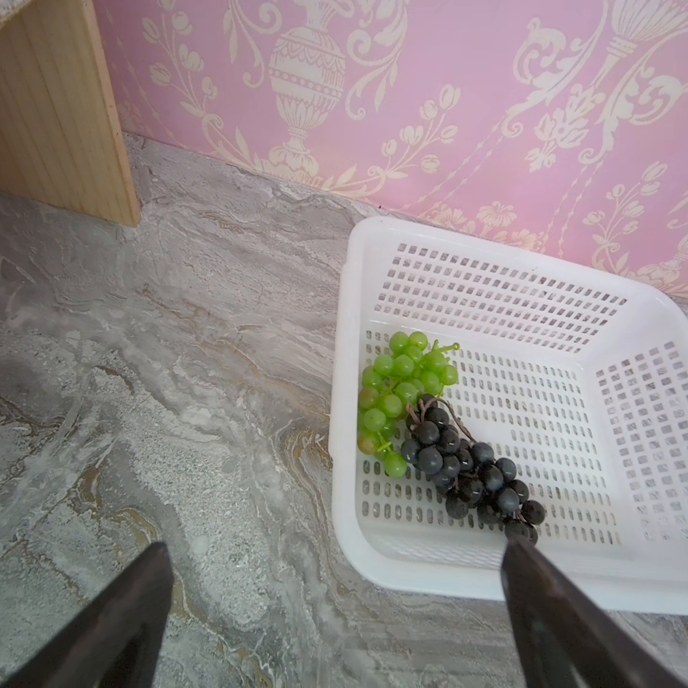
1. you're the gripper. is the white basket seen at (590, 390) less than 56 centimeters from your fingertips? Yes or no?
yes
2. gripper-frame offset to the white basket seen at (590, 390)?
right by 28.4 centimeters / down by 15.9 centimeters / forward by 30.2 centimeters
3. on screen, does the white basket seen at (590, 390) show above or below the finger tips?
above
